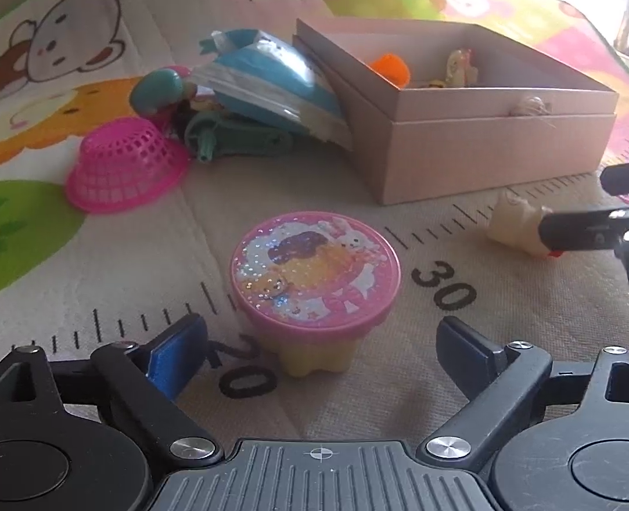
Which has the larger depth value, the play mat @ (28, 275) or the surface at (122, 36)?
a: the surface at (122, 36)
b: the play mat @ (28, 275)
a
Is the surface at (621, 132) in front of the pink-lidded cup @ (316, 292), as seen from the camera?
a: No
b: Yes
a
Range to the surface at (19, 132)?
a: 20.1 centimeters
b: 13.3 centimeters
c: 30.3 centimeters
c
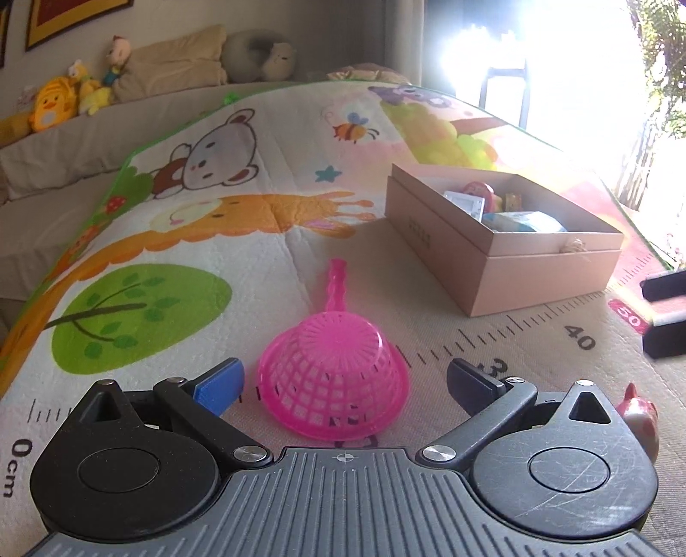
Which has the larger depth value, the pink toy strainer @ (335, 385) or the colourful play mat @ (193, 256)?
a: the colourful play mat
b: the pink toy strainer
a
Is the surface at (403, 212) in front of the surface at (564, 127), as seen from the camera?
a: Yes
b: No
a
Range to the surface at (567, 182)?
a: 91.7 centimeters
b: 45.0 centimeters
b
